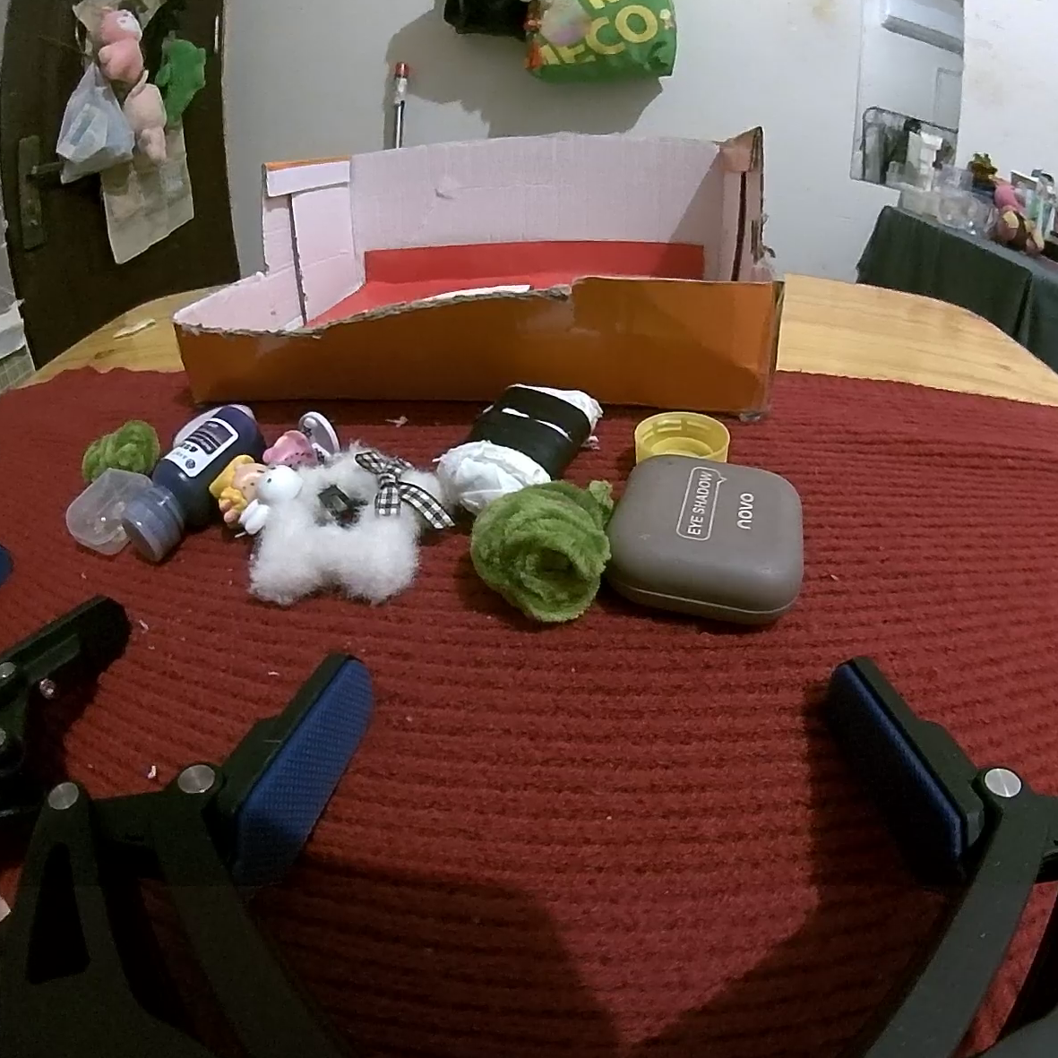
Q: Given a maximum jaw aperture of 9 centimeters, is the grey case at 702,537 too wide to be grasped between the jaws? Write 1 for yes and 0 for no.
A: 0
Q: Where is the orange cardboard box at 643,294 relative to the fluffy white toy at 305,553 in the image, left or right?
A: right
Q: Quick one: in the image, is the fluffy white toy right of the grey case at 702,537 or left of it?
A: left
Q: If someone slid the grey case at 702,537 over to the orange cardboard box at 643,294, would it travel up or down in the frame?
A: up
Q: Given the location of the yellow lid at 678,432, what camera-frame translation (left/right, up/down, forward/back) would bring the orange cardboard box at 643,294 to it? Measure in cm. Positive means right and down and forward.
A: +1.3, +4.5, +1.5
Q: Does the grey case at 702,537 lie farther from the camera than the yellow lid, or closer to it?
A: closer
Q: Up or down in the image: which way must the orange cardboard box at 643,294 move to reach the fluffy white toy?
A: down
